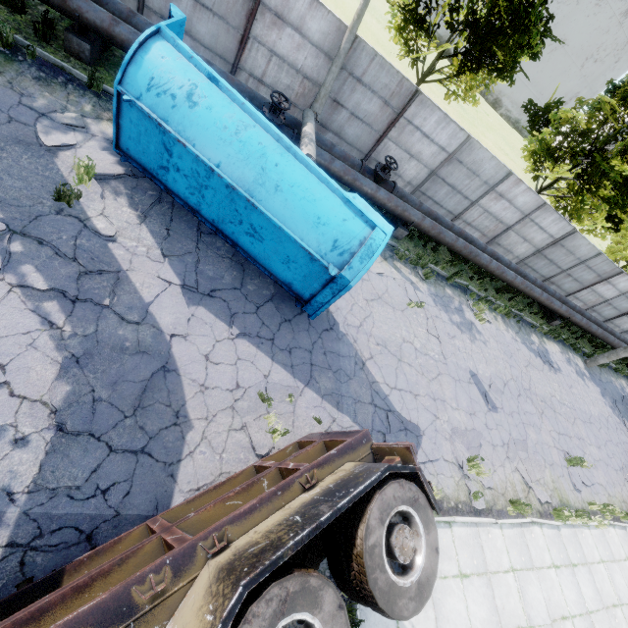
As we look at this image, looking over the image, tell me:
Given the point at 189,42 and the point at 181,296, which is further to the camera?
the point at 189,42

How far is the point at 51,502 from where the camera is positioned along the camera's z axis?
13.3 feet

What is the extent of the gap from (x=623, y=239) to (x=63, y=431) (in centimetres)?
3244

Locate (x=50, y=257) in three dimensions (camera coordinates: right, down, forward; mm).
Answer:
(-4533, -971, 5402)

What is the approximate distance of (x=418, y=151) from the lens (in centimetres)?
1298

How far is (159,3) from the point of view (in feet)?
30.6

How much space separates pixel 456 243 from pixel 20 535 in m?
14.5

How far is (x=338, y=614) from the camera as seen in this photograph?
2.74m

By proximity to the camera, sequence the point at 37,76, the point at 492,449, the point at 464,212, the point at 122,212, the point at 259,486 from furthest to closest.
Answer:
the point at 464,212 → the point at 492,449 → the point at 37,76 → the point at 122,212 → the point at 259,486

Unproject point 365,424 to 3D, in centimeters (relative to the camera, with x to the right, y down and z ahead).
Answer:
(122, 261, 743)

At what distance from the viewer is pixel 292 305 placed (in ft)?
26.2

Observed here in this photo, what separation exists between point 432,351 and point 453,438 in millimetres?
2722

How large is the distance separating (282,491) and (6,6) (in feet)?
40.9

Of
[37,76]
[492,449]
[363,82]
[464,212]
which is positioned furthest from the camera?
[464,212]

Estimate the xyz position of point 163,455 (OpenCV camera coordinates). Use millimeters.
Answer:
(-2372, 2233, 4945)

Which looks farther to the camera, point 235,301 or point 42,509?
point 235,301

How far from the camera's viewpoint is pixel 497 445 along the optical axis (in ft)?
32.3

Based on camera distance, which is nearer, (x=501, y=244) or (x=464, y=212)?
(x=464, y=212)

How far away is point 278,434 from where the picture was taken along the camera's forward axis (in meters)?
6.02

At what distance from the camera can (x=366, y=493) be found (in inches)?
138

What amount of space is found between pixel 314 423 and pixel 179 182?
18.8 ft

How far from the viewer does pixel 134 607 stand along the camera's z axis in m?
2.45

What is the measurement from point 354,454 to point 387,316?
6.31 meters
